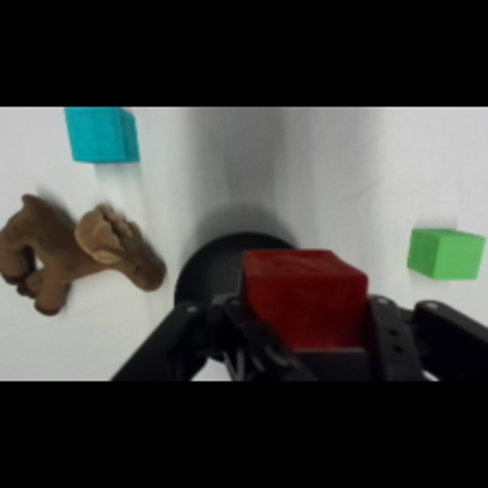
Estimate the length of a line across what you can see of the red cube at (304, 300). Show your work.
Real size ≈ 5.2 cm
Edge pixels: (247, 300), (364, 300)
Size in the image = 364 - 247 = 117 px
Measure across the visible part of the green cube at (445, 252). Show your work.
Real size ≈ 6.2 cm
Edge pixels: (442, 280), (449, 231)
Size in the image = sqrt((449 - 442)^2 + (280 - 231)^2) = 49 px
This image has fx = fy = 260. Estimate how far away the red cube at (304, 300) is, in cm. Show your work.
Depth = focal length * real size / size in the image = 260 * 5.2 / 117 = 11.6 cm
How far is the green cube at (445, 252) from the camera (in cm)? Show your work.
Depth = focal length * real size / size in the image = 260 * 6.2 / 49 = 32.9 cm
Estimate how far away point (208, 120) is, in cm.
32.9
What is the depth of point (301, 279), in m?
0.11
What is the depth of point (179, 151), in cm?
33.6
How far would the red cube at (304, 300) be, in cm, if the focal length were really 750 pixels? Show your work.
Depth = focal length * real size / size in the image = 750 * 5.2 / 117 = 33.3 cm
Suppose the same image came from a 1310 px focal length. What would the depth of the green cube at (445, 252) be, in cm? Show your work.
Depth = focal length * real size / size in the image = 1310 * 6.2 / 49 = 165.8 cm
